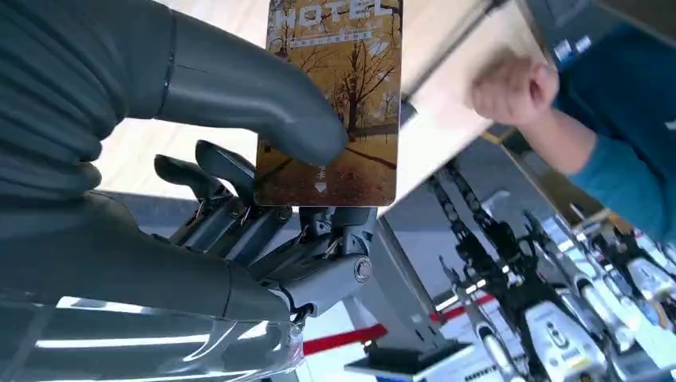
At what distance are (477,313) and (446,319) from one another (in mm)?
209

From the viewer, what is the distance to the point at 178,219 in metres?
0.406

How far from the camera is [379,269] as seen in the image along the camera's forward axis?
1461mm

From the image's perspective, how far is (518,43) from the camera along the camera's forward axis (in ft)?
1.301

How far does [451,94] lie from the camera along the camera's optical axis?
0.425 m

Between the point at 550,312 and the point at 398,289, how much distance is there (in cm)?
90.9

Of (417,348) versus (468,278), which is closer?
(417,348)

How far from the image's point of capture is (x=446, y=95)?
42.3 cm

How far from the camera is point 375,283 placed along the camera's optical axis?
140.8 centimetres

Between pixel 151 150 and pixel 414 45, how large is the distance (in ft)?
0.877

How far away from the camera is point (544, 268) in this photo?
76.84 inches

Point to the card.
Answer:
(339,95)

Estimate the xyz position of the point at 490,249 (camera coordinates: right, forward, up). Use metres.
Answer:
(0.928, 2.101, -0.342)

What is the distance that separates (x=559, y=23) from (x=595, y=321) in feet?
6.401

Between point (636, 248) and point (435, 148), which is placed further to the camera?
point (636, 248)

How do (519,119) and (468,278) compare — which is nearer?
(519,119)

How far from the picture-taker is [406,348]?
4.198ft

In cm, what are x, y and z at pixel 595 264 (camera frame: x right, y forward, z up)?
(260.2, 346.6, -72.2)
